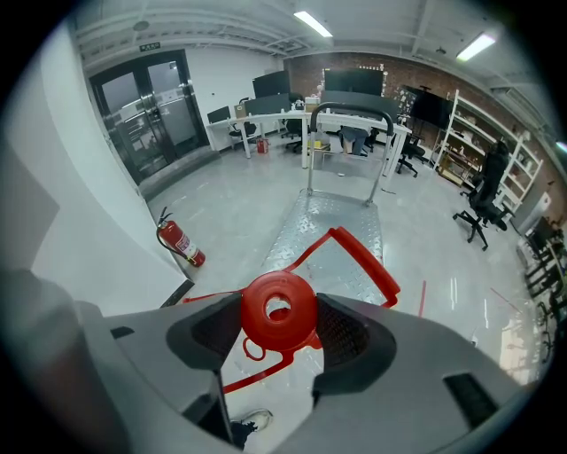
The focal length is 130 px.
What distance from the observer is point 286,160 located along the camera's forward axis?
205.5 cm

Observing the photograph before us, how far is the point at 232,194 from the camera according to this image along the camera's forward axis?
1.484m

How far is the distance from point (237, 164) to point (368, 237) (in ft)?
7.320

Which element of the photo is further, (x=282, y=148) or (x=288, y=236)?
(x=282, y=148)

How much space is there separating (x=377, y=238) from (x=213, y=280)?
110.4 centimetres

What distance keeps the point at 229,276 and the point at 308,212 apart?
688 millimetres

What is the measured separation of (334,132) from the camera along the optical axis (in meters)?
3.299

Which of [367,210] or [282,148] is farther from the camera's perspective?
[282,148]

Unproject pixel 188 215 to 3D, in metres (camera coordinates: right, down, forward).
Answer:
(-1.041, -0.148, 1.311)

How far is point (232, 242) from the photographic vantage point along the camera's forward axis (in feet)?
3.360

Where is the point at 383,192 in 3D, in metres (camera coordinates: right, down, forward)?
(1.197, -0.430, 1.339)

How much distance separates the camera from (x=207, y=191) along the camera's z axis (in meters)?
1.600

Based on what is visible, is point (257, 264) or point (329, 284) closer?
point (329, 284)

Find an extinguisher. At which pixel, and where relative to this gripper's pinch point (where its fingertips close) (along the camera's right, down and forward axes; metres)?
[182,241], offset (-0.611, 0.024, 0.610)

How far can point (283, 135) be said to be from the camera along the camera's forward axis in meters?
3.315

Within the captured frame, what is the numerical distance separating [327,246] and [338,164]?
54.6 cm

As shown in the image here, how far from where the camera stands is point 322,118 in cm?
117.6

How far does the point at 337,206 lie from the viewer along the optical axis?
92.9 centimetres

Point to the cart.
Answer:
[333,225]
